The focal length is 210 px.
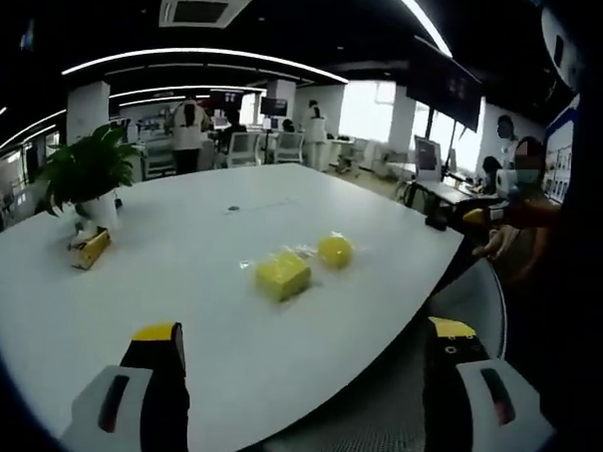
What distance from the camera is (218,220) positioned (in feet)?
1.948

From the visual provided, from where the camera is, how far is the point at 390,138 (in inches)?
179.55

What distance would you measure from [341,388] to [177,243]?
0.472 metres

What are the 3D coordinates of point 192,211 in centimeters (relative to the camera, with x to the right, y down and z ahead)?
(-35.9, -4.8, 63.1)

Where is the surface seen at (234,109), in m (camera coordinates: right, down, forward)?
(-1.043, -1.820, 2.805)

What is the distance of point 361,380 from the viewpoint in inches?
9.23

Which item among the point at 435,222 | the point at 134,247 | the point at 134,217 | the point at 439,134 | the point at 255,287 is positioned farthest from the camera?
the point at 439,134

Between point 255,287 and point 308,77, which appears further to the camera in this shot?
point 308,77

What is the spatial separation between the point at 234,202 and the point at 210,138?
9.447ft

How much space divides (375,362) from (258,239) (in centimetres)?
39.2

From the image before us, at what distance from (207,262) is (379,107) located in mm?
5611

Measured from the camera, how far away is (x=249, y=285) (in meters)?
0.382

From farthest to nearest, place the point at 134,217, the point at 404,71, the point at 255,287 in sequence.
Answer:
1. the point at 404,71
2. the point at 134,217
3. the point at 255,287

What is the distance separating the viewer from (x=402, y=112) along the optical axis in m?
4.156

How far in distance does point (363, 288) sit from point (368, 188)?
3.839 metres

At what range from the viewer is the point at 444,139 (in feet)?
11.877

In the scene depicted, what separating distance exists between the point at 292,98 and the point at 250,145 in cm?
453.1

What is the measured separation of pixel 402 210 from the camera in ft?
2.757

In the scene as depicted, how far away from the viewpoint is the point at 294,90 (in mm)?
5872

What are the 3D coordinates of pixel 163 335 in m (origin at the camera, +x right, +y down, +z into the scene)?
(-0.070, 0.055, 0.079)

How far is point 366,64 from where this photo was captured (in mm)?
3496

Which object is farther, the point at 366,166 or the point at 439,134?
the point at 366,166

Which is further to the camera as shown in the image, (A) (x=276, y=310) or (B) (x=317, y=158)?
(B) (x=317, y=158)
